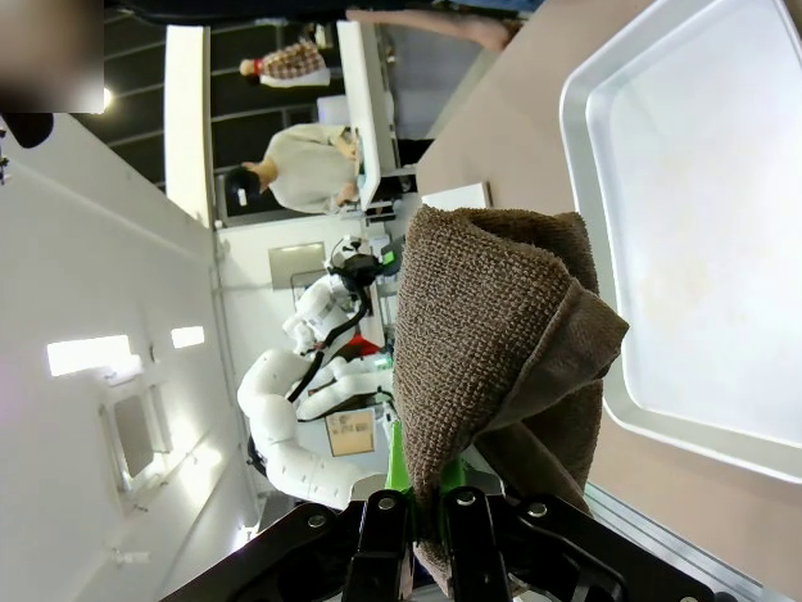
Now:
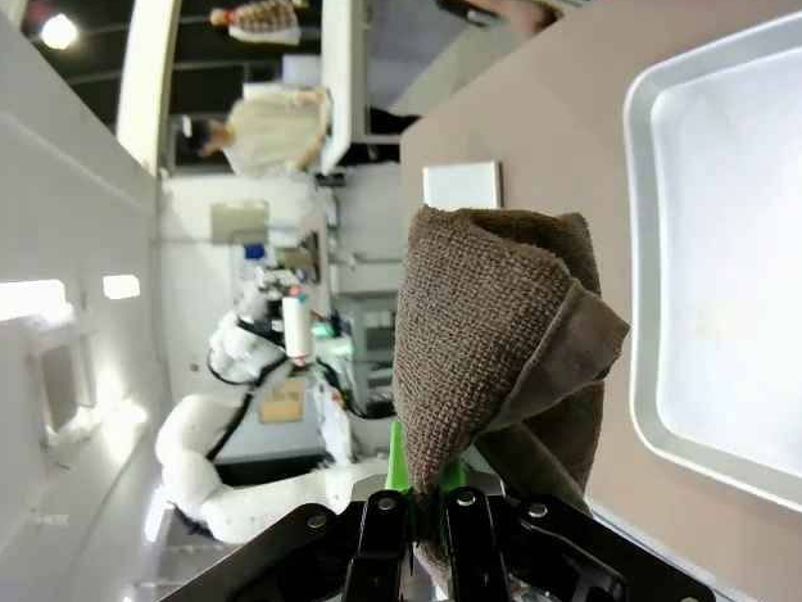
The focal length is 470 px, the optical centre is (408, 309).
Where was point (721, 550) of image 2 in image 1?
[702, 518]
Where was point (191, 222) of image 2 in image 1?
[251, 269]
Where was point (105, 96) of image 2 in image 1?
[148, 156]
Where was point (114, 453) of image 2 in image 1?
[192, 495]
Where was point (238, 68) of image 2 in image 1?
[276, 114]
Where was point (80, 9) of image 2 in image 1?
[112, 73]
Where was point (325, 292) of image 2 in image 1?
[378, 322]
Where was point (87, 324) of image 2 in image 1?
[157, 374]
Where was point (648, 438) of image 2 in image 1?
[615, 412]
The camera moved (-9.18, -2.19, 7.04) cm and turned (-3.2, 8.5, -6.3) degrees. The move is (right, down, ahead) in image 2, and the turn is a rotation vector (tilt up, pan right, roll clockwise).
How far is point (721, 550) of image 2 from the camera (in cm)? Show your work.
Same point in image 1: (702, 518)
Lens distortion: too large to triangulate
Depth: about 32.3 cm
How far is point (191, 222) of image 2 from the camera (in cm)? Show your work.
Same point in image 1: (251, 269)
Lens distortion: too large to triangulate
Depth: about 532.9 cm
